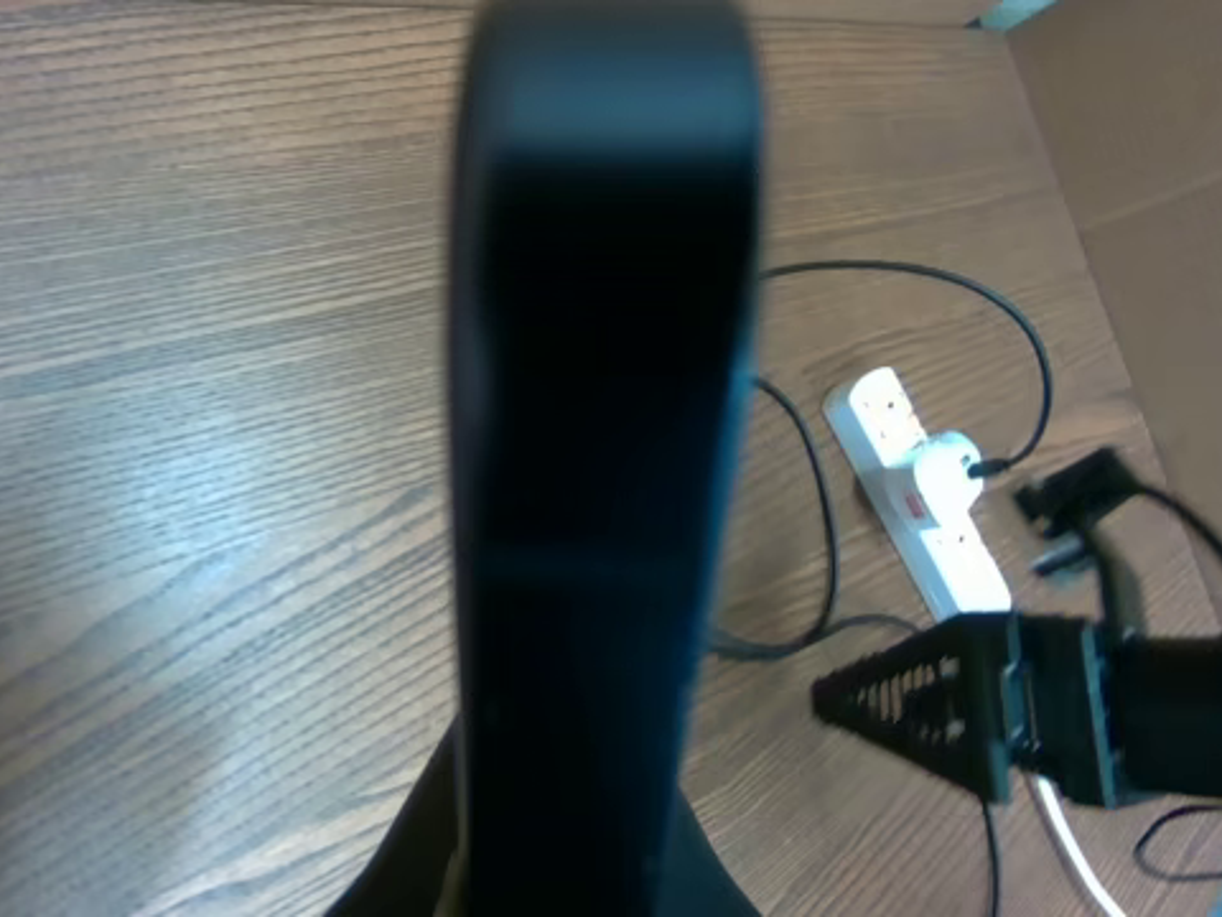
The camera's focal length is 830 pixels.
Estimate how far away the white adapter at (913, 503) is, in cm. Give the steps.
Physical size ≈ 6.2 cm
Opposite edges: (881, 521), (966, 475)
Size in pixels = √((966 − 881)² + (521 − 475)²) = 97 px
Distance from the camera = focal length × physical size / size in pixels = 830 × 6.2 / 97 = 53.1 cm
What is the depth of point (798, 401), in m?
0.551
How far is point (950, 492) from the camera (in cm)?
52.6
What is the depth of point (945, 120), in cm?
72.0
